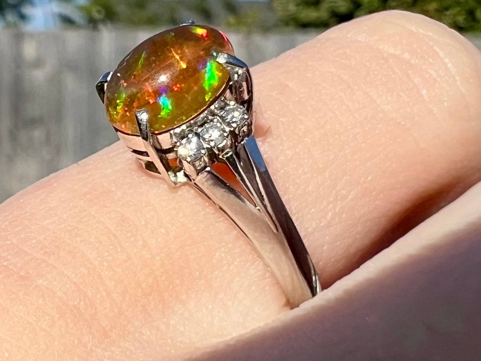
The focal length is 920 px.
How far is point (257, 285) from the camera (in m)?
0.068
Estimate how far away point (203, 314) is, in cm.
6.7
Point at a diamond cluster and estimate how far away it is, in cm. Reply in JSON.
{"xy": [212, 132], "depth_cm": 6.4}
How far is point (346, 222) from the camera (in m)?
0.071
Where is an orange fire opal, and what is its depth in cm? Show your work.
Location: (168, 78)
Edges: (109, 117), (227, 38)
Size in pixels = √((227 - 109)² + (117 - 38)²) = 142 px
Actual size ≈ 1.0 cm
Distance = focal length · actual size / size in pixels = 920 · 1.0 / 142 = 6.5 cm
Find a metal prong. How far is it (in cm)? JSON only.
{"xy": [151, 146], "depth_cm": 6.5}
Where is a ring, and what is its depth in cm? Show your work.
Location: (206, 138)
Edges: (142, 42), (312, 296)
Size in pixels = √((312 - 142)² + (296 - 42)²) = 306 px
Actual size ≈ 2.1 cm
Distance = focal length · actual size / size in pixels = 920 · 2.1 / 306 = 6.3 cm
